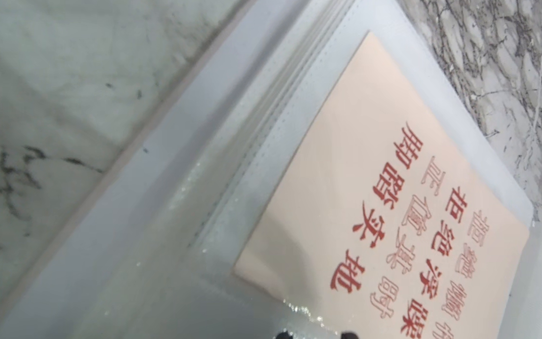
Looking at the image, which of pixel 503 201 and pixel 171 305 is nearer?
pixel 171 305

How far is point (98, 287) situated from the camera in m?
0.09

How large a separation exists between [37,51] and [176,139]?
37 mm

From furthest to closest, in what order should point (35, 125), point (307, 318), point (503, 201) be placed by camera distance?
point (503, 201)
point (307, 318)
point (35, 125)

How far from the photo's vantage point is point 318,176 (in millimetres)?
110

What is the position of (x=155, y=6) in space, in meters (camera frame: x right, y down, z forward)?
(-0.033, -0.045, 0.099)

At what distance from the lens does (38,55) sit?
0.09 metres

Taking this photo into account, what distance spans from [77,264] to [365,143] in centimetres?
9.4

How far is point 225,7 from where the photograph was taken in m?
0.11

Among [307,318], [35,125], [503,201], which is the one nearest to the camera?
[35,125]

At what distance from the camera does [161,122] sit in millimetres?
100

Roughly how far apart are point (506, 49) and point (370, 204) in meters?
0.16

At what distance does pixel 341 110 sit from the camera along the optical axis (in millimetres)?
114

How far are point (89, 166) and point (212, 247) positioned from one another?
38 mm

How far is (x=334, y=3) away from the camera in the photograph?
0.385ft

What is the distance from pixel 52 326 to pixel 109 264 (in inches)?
0.68

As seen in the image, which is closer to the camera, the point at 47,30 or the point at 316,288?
the point at 47,30

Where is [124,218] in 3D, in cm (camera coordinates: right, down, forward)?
(-3.9, 1.2, 9.5)

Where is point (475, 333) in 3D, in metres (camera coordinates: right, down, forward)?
(0.099, 0.074, 0.149)

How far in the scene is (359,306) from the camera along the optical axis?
117 millimetres

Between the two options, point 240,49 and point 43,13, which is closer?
point 43,13

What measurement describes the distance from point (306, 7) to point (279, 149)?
50 millimetres

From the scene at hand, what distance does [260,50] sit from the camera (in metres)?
0.11
